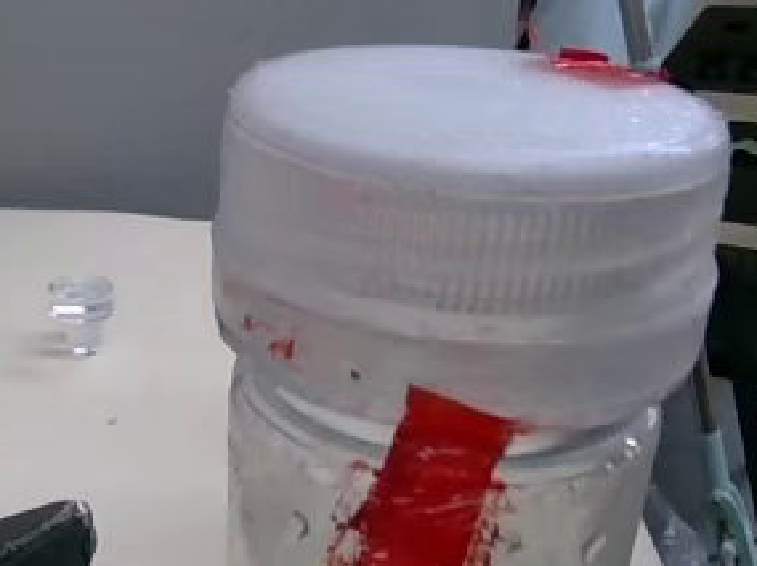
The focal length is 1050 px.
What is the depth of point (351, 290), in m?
0.07
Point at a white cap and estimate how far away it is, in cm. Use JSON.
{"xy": [466, 224], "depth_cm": 6.2}
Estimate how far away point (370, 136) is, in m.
0.06
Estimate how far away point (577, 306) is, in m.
0.07
